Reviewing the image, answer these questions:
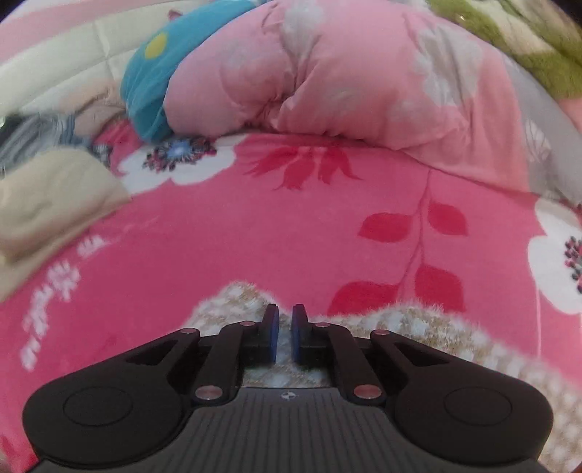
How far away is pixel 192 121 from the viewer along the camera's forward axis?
35.7 centimetres

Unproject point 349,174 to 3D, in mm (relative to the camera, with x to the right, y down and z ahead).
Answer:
(69, -86, 297)

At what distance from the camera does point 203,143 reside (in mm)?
379

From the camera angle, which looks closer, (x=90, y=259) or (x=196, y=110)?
(x=90, y=259)

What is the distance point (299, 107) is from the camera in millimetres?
311

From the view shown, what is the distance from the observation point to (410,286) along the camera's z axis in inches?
7.65

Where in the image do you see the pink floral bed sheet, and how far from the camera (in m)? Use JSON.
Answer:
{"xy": [255, 226], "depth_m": 0.251}

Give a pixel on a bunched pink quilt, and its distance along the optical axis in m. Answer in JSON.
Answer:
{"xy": [346, 73], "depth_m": 0.252}

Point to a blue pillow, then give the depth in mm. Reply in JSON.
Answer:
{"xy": [153, 84], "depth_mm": 342}

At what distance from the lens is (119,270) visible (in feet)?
0.725

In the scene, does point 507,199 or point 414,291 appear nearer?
point 414,291

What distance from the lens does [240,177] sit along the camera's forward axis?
1.029 feet

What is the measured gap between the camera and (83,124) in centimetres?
46.6

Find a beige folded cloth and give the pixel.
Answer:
(47, 197)

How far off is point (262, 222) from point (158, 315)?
0.126 metres

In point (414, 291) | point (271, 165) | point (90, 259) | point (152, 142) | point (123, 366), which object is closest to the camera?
point (123, 366)

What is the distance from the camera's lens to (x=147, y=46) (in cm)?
34.6

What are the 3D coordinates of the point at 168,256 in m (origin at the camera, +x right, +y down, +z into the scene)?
(-0.109, 0.006, 0.231)

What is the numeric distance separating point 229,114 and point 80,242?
0.858ft

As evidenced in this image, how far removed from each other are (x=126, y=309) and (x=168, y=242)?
0.079 m

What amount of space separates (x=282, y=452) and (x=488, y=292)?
8.47 inches
